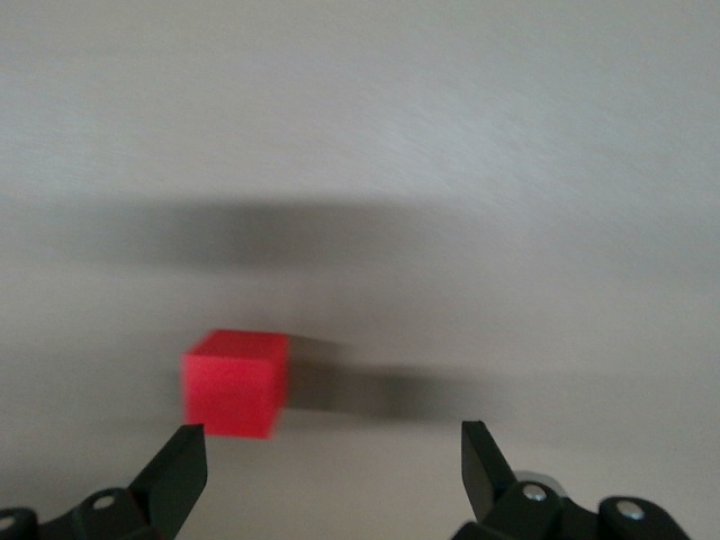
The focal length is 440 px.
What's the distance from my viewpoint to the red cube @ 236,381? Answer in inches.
6.9 in
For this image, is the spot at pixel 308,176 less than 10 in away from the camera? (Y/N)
Y
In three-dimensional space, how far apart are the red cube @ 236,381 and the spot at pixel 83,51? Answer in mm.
155 mm
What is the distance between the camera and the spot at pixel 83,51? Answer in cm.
18.4 cm
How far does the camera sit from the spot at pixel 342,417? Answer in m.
0.214 m
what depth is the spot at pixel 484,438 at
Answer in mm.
134 mm
